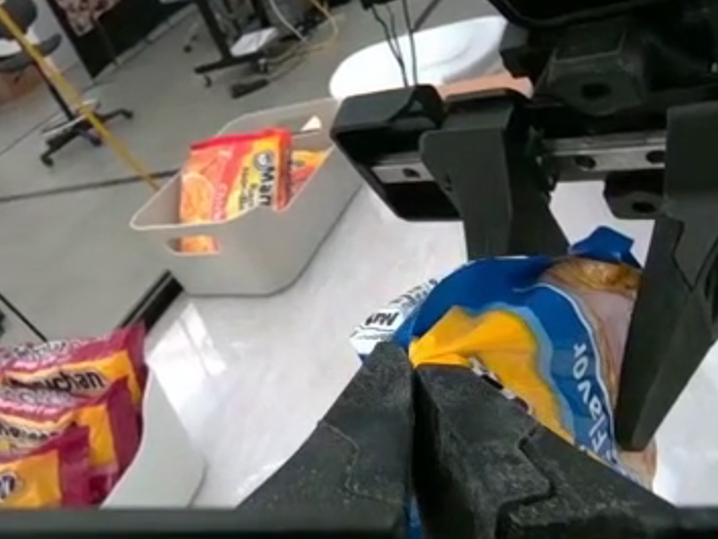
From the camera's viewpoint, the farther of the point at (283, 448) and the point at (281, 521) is the point at (283, 448).
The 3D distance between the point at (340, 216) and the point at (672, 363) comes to 46.5 cm.
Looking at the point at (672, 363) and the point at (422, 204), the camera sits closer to the point at (672, 363).
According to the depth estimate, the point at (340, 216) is 60.1 cm from the camera.
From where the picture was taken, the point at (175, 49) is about 534.5 cm away.
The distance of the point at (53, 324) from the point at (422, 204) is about 261.7 cm.
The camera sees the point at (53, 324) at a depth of 255.4 cm.
